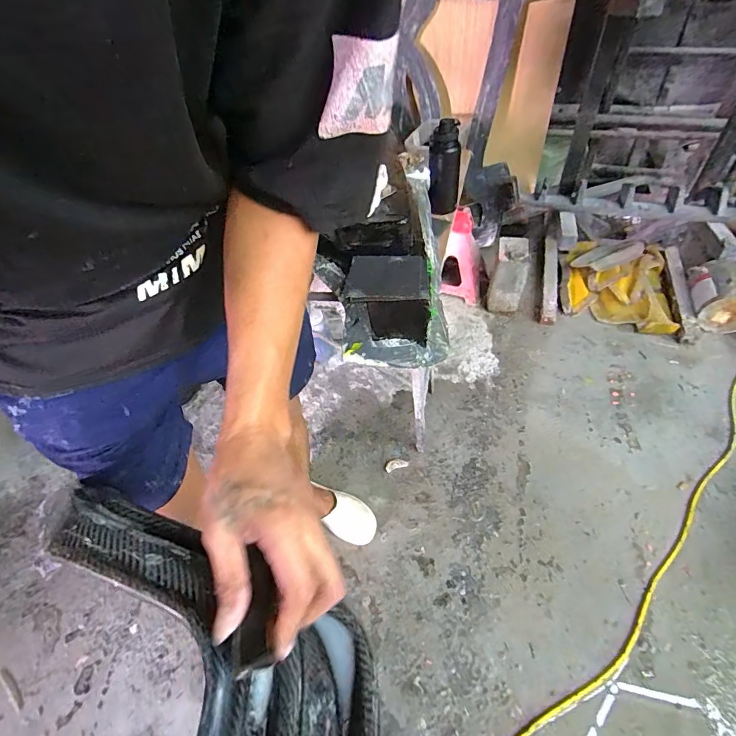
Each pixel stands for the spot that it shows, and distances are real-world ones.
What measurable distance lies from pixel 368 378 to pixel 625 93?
1.773 m

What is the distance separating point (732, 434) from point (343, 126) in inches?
58.71

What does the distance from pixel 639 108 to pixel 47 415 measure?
2.428 m

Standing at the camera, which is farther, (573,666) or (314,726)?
(573,666)

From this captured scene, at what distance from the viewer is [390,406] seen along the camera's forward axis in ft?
4.481

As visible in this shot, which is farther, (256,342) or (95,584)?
(95,584)

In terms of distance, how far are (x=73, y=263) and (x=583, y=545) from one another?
1178 mm

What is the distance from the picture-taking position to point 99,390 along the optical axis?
45.4 cm

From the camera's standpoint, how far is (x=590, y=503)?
3.652 feet

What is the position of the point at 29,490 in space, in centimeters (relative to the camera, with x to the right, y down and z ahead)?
(-101.3, 36.7, 124.7)

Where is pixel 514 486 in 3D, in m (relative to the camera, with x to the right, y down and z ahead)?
(0.408, 0.330, 1.163)

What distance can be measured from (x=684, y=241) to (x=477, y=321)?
88.6 centimetres

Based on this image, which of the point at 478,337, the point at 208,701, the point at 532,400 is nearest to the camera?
the point at 208,701

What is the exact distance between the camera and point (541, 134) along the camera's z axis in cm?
169.7

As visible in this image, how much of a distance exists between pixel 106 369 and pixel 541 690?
102.6cm

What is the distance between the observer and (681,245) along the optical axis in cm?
167.6

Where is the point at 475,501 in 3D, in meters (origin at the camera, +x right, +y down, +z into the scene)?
(0.292, 0.364, 1.135)

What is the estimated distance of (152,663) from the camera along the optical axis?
958mm

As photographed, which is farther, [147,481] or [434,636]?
[434,636]

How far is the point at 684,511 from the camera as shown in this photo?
1.077m

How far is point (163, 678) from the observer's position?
36.92 inches

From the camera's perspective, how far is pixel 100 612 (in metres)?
1.030

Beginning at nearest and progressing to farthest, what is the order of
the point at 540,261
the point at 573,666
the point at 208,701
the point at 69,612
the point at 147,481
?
the point at 208,701 < the point at 147,481 < the point at 573,666 < the point at 69,612 < the point at 540,261
